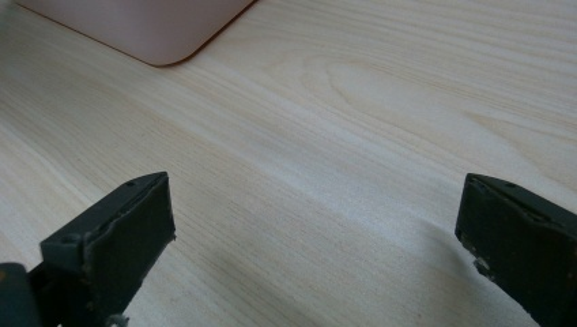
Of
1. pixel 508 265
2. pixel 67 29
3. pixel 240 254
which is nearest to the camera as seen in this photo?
pixel 508 265

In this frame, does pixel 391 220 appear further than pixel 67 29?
No

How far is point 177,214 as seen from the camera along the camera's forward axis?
0.120m

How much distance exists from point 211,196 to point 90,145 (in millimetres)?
74

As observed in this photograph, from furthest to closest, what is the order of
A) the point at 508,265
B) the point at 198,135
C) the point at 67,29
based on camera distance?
the point at 67,29 → the point at 198,135 → the point at 508,265

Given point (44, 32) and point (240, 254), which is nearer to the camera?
point (240, 254)

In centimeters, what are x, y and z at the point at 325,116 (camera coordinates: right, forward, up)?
(1.8, 13.8, 2.2)

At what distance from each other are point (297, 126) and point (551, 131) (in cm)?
10.5

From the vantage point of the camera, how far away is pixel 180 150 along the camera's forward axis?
0.137m

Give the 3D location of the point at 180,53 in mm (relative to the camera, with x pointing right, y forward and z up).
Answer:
(-60, 163, 61)

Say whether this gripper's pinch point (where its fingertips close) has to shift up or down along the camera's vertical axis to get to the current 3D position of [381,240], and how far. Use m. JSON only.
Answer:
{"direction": "down", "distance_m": 0.021}

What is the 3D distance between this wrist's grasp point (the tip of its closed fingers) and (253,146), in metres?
0.035

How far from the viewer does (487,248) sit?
0.245 feet

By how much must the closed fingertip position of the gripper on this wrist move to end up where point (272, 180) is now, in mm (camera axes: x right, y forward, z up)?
(-15, 11, -1)

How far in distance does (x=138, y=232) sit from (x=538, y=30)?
202mm

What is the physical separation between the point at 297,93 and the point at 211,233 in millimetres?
78

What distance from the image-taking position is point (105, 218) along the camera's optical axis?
6.2 cm

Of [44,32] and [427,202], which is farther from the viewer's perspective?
[44,32]

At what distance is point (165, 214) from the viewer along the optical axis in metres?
0.082

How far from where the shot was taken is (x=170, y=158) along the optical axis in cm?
13.6

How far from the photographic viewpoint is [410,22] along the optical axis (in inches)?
6.57

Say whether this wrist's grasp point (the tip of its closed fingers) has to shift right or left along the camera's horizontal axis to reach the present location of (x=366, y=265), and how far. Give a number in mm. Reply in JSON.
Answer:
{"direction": "right", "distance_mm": 18}

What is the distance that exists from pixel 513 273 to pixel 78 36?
263mm

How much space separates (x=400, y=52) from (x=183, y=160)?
123mm

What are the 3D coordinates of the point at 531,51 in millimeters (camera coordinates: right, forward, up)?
(120, 144, 55)

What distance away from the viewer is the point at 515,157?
11.6cm

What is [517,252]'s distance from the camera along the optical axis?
0.218ft
